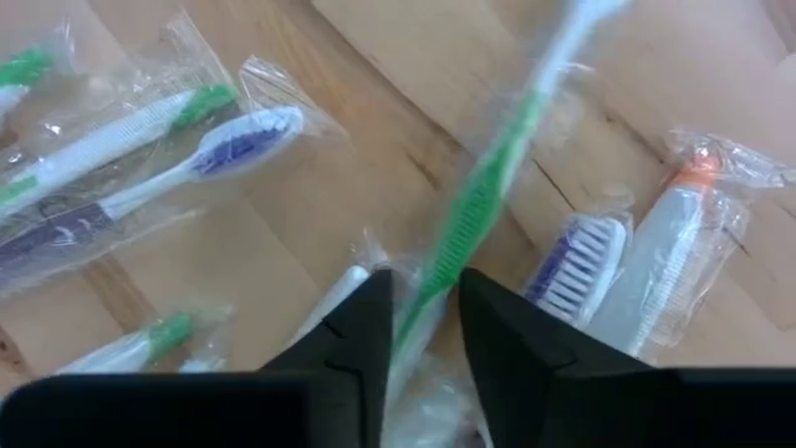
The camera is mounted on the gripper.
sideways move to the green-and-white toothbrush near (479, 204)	Right: 0.01 m
